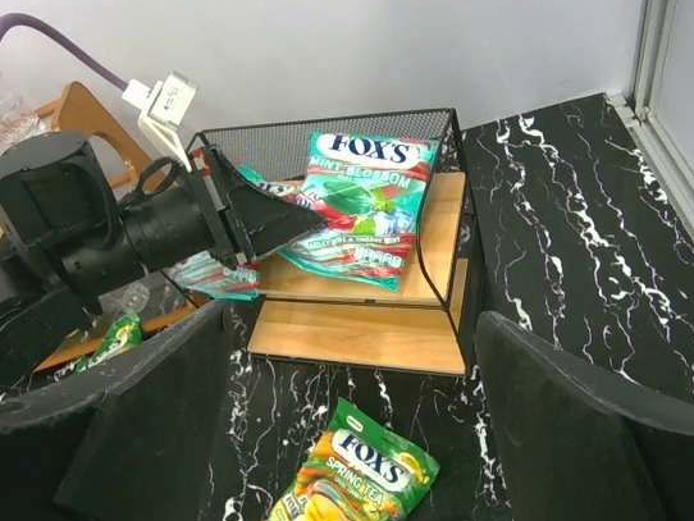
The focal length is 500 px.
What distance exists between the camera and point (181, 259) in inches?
15.57

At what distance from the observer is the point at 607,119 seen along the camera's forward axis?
2.304 ft

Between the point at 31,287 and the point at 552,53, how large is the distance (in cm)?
68.5

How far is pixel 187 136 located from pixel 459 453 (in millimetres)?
590

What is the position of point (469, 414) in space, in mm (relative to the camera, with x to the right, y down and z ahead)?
(132, 165, 538)

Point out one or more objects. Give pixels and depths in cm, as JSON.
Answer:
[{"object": "shelf", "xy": [363, 328], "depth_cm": 62.4}]

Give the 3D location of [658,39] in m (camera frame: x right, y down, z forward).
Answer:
(0.410, -0.291, 0.645)

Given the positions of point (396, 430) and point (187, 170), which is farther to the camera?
point (396, 430)

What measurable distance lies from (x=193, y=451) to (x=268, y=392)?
533 mm

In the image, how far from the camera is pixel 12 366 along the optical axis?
1.080ft

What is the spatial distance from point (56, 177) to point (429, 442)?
1.402ft

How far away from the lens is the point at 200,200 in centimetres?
37.8

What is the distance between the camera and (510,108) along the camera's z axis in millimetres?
761

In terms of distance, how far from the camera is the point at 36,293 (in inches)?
13.06

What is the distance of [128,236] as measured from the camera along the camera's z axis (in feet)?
1.212

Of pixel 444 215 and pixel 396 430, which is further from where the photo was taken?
pixel 396 430

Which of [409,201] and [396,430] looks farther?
[396,430]

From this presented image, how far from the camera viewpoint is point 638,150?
658 mm
